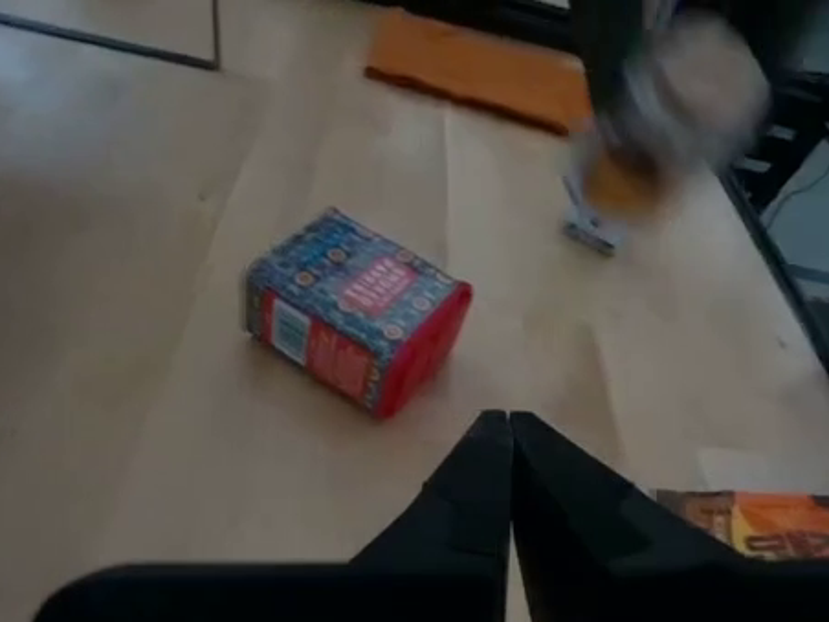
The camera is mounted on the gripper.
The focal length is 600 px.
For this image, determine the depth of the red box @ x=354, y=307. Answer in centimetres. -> 24.7 cm
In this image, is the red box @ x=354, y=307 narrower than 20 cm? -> Yes
